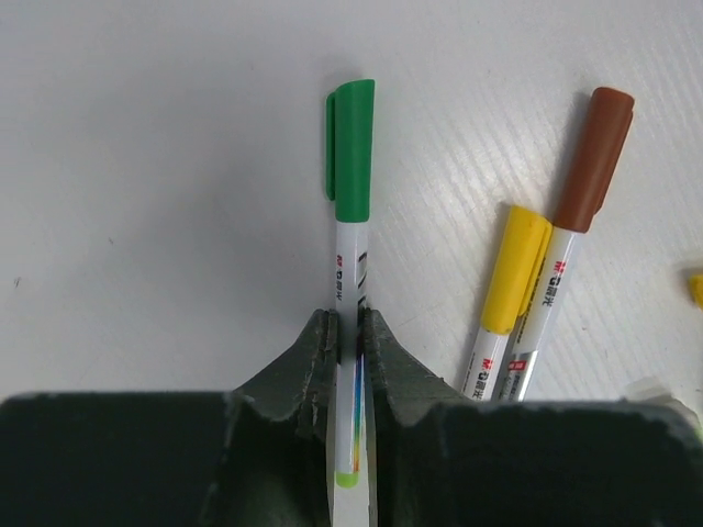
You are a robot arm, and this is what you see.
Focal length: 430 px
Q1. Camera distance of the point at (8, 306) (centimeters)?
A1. 15.5 centimeters.

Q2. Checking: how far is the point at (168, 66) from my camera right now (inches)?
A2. 5.2 inches.

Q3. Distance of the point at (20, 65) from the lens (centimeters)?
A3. 13.4 centimeters.

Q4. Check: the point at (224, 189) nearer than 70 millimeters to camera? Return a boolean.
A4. False

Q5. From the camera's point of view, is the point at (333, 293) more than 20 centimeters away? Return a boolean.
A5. False

